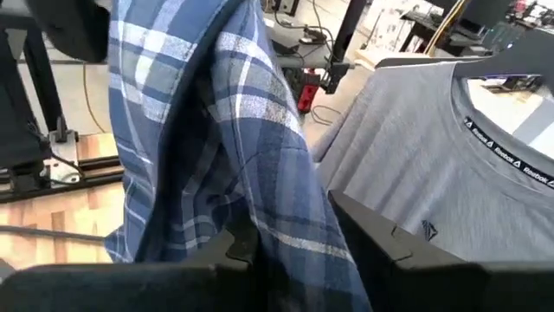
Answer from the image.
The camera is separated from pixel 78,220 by 56.9 centimeters.
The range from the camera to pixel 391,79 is 46.5 centimeters.
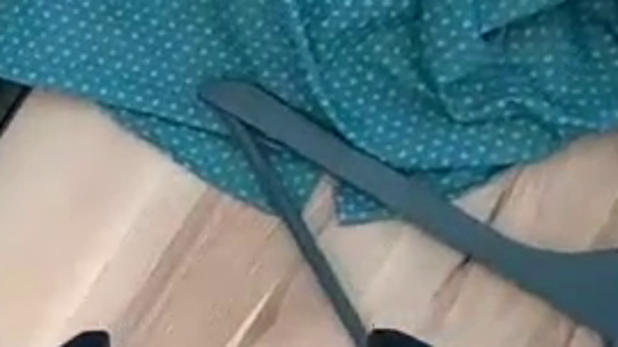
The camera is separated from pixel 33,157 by 42.1 centimeters.
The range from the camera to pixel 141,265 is 41.6 centimeters.
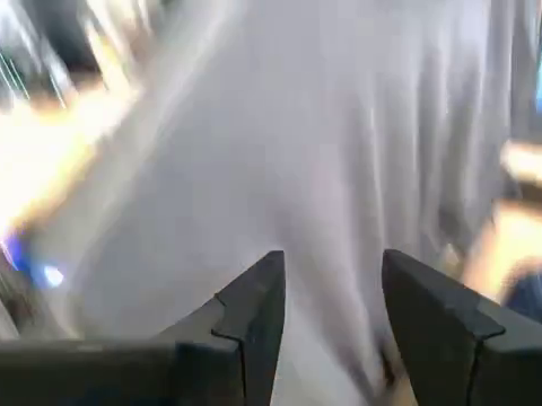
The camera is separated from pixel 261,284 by 7.9 centimeters.
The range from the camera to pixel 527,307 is 42.3 centimeters.
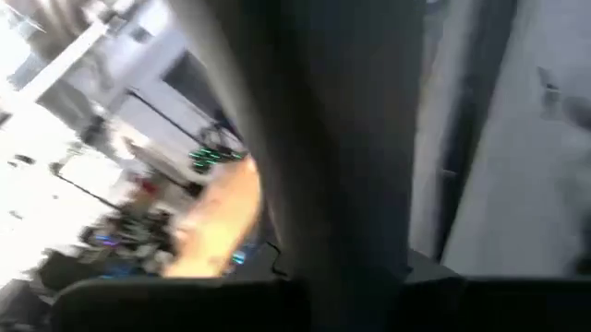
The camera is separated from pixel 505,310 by 3.6 centimeters.
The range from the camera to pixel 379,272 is 6.0 centimeters.
